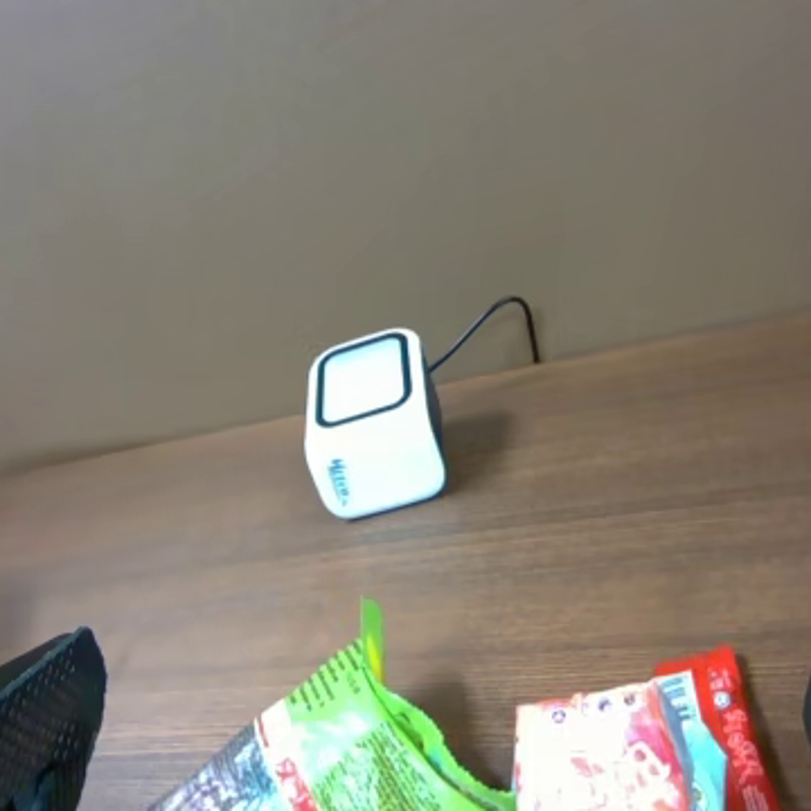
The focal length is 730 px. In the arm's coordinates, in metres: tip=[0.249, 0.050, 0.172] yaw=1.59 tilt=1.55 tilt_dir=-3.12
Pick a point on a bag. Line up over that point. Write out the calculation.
Bag: at (350, 744)
Going straight down, the gripper lands: below the image
Offset right in the image ≈ -0.086 m
Offset up in the image ≈ 0.118 m
Image right, in the arm's axes = (cos(yaw), sin(yaw)) = (cos(1.59), sin(1.59)) = (-0.019, 1.000)
Image up, in the arm's axes = (-sin(yaw), cos(yaw)) = (-1.000, -0.019)
Move = offset right · image right + offset up · image up = -0.086 · (-0.019, 1.000) + 0.118 · (-1.000, -0.019) = (-0.116, -0.088) m
New position = tip + move = (0.249, 0.050) + (-0.116, -0.088) = (0.133, -0.038) m
Length of the move = √((-0.116)² + (-0.088)²) = 0.146 m
Already lined up (within 0.02 m)? 0.146 ≥ 0.02, so no
